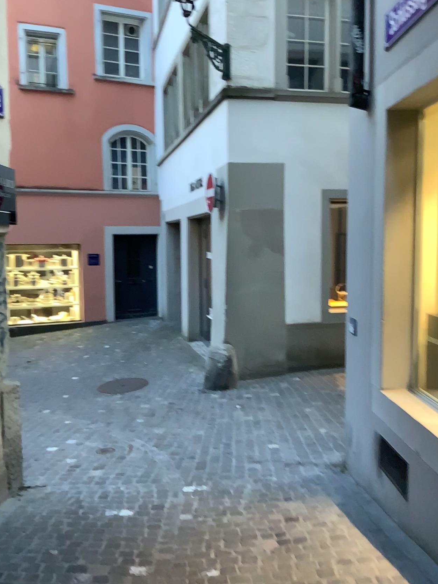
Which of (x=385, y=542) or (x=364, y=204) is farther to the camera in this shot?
(x=364, y=204)

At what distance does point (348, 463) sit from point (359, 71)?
274 centimetres

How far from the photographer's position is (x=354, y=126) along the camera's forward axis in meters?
3.82

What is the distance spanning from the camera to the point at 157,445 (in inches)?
197

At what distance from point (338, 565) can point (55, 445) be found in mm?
3012

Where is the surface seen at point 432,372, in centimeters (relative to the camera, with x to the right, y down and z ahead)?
(133, 50, 351)

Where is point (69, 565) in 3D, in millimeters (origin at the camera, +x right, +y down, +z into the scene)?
(-746, 1361, 2803)

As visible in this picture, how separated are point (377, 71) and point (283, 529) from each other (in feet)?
8.97

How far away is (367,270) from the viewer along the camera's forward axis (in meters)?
3.65

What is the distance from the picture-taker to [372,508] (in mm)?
3437

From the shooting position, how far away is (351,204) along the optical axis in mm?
3940

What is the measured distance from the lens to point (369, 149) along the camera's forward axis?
356 cm

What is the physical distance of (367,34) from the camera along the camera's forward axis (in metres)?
3.59

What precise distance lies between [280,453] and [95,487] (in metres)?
1.54

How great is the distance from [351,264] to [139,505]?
218 centimetres

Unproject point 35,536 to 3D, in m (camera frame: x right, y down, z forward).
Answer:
(-1.03, 1.37, 3.14)

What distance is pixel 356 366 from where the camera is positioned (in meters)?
3.97

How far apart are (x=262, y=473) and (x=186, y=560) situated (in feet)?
4.76

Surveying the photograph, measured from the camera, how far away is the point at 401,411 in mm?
3150
